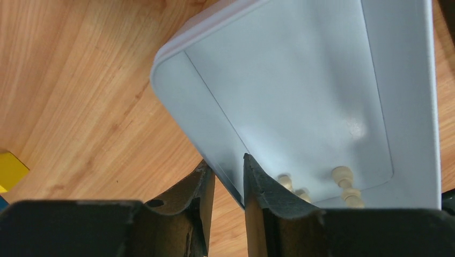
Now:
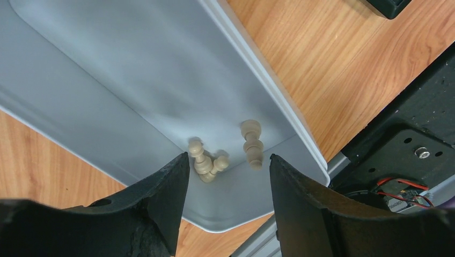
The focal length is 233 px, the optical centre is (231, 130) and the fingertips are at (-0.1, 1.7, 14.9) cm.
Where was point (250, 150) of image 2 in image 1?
[350, 198]
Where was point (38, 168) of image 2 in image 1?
[103, 155]
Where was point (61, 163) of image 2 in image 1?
[131, 157]
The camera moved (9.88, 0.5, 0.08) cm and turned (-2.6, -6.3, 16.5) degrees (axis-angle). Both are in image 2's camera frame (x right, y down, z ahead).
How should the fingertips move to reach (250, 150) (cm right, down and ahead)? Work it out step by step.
Match in image 1: (350, 198)
Lens distortion: small
With the camera's turn undone = (350, 198) rotated by (2.6, 6.3, -16.5) degrees = (397, 149)
Disparity in x = 397 − 250 = 147 px
Pixels from centre = 397 − 231 = 166 px
Depth = (focal length × move right − pixels from centre × move ahead) ÷ disparity = (233 × 9.88 − 166 × 0.08) ÷ 147 = (2302.04 − 13.28) ÷ 147 = 2288.76 ÷ 147 = 15.6 cm
Right of the camera = (x − centre x) × depth ÷ focal length = (250 − 231) × 15.6 ÷ 233 = 1.3 cm
Down from the camera = (y − centre y) × depth ÷ focal length = (150 − 130) × 15.6 ÷ 233 = 1.3 cm
From the fingertips = (right, down, depth) − fingertips = (1.3, 1.3, 15.6) − (-0.1, 1.7, 14.9) = (1.4, -0.4, 0.7) cm
Between the fingers? maybe
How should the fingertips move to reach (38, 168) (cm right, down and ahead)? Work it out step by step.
Match in image 1: (103, 155)
Lens distortion: small
With the camera's turn undone = (103, 155) rotated by (2.6, 6.3, -16.5) degrees = (145, 173)
Disparity in x = 145 − 38 = 107 px
Pixels from centre = 145 − 231 = -86 px
Depth = (focal length × move right − pixels from centre × move ahead) ÷ disparity = (233 × 9.88 − (-86) × 0.08) ÷ 107 = (2302.04 − (-6.88)) ÷ 107 = 2308.92 ÷ 107 = 21.6 cm
Right of the camera ≈ -18.2 cm
Down from the camera ≈ 3.6 cm
From the fingertips = (right, down, depth) − fingertips = (-18.2, 3.6, 21.6) − (-0.1, 1.7, 14.9) = (-18.1, 1.9, 6.7) cm
Between the fingers? no
